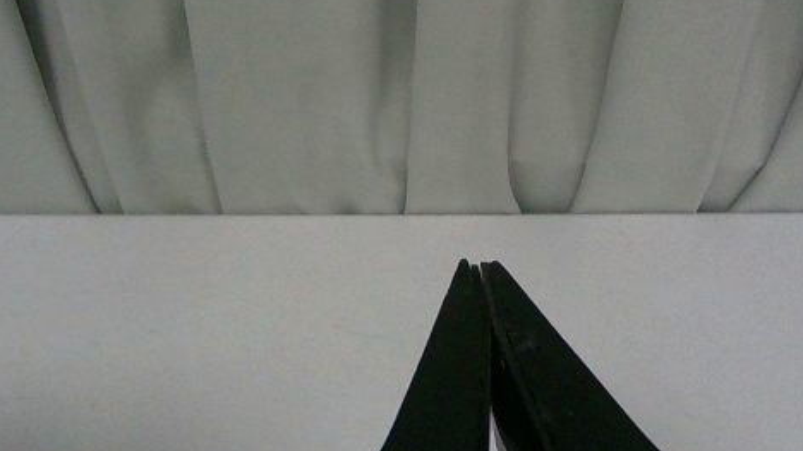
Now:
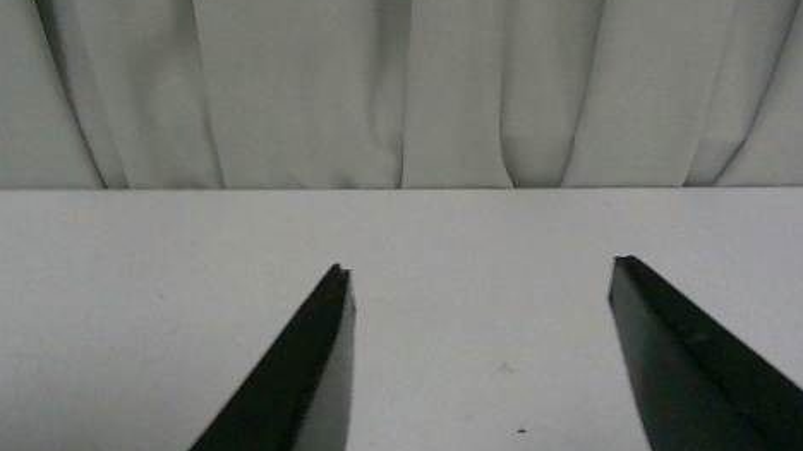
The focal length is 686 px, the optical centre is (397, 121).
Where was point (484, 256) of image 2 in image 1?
hidden
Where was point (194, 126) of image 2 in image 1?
[189, 148]
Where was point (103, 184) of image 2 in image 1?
[96, 209]
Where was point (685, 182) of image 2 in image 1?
[700, 208]
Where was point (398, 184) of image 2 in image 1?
[401, 210]
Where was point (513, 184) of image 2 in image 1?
[521, 210]
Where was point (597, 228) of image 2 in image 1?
[610, 257]
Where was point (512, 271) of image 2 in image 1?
hidden
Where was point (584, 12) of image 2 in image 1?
[596, 32]
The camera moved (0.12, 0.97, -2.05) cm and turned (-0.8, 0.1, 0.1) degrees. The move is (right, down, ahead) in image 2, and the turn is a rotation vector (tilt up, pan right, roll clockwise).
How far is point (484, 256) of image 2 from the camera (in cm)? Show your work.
In image 1: hidden, so can't triangulate
Depth ≈ 47.3 cm
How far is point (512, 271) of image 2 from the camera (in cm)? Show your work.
In image 1: hidden, so can't triangulate
Depth ≈ 46.0 cm
